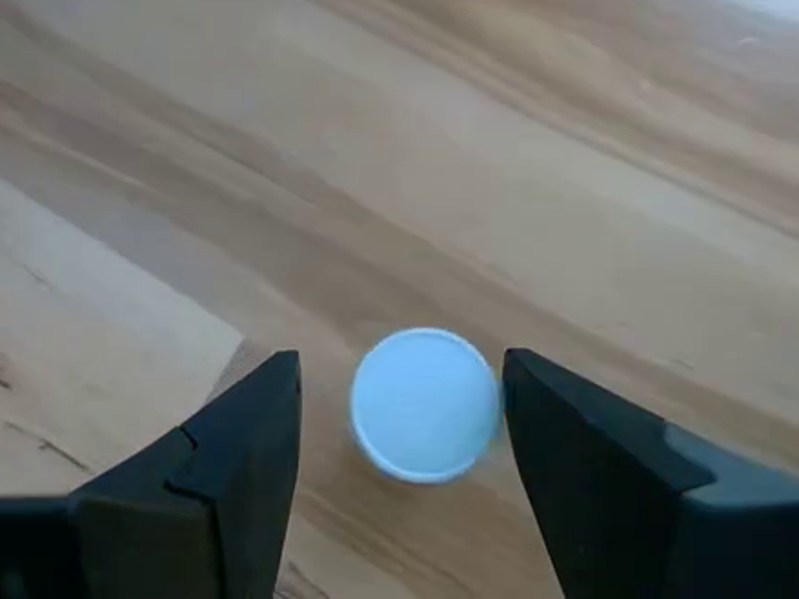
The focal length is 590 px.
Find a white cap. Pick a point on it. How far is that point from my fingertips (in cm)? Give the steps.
Where the fingertips would meet: pixel (409, 374), depth: about 10.9 cm
White cap: pixel (426, 390), depth: about 10.5 cm
Ahead = object depth - fingertip depth = 10.5 - 10.9 = -0.4 cm
Right of the fingertips: about 0.3 cm
Down from the fingertips: about 0.2 cm
Total distance = sqrt(ahead^2 + right^2 + down^2) = sqrt((-0.4)^2 + 0.3^2 + 0.2^2) = 0.5 cm
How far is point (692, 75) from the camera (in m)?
0.177
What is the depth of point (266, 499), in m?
0.077
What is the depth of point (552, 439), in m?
0.085
